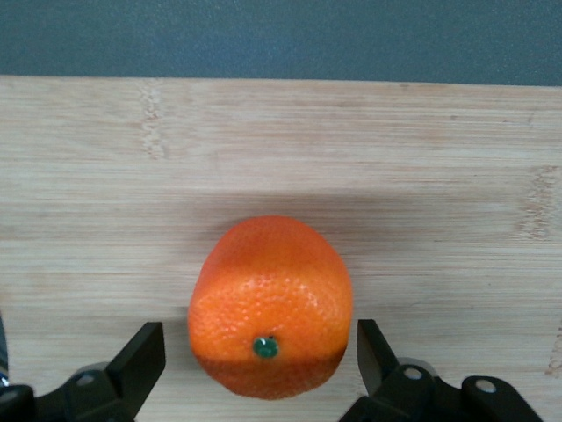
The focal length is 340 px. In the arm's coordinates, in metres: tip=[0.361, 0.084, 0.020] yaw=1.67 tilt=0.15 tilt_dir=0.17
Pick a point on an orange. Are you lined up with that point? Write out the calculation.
Orange: at (270, 312)
Spot straight below the gripper: (262, 343)
Error right in the image ≈ 0.006 m
Error up in the image ≈ 0.041 m
Image right, in the arm's axes = (cos(yaw), sin(yaw)) = (cos(1.67), sin(1.67)) = (-0.099, 0.995)
Image up, in the arm's axes = (-sin(yaw), cos(yaw)) = (-0.995, -0.099)
Move = error right × image right + error up × image up = 0.006 × (-0.099, 0.995) + 0.041 × (-0.995, -0.099) = (-0.041, 0.002) m
New position = tip + move = (0.361, 0.084) + (-0.041, 0.002) = (0.320, 0.086) m
Distance to move = √((-0.041)² + 0.002²) = 0.041 m
Lined up (within 0.02 m)? 0.041 ≥ 0.02, so no
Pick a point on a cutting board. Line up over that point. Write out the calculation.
Cutting board: at (430, 182)
Spot straight below the gripper: (262, 343)
Error right in the image ≈ 0.082 m
Error up in the image ≈ 0.075 m
Image right, in the arm's axes = (cos(yaw), sin(yaw)) = (cos(1.67), sin(1.67)) = (-0.099, 0.995)
Image up, in the arm's axes = (-sin(yaw), cos(yaw)) = (-0.995, -0.099)
Move = error right × image right + error up × image up = 0.082 × (-0.099, 0.995) + 0.075 × (-0.995, -0.099) = (-0.083, 0.074) m
New position = tip + move = (0.361, 0.084) + (-0.083, 0.074) = (0.278, 0.158) m
Distance to move = √((-0.083)² + 0.074²) = 0.111 m
Already lined up (within 0.02 m)? 0.111 ≥ 0.02, so no
